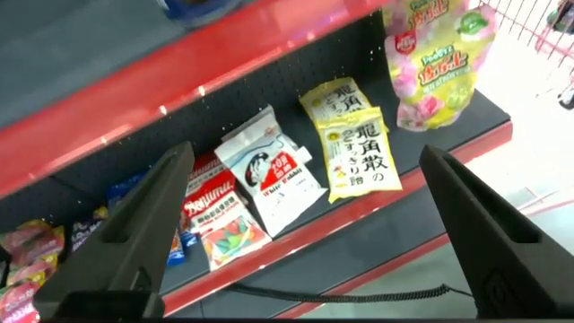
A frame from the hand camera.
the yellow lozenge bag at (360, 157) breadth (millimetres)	122
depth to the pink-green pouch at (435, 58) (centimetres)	48.5
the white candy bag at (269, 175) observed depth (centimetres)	58.0
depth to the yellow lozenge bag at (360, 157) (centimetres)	56.8
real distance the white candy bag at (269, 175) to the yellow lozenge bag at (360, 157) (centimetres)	17.8
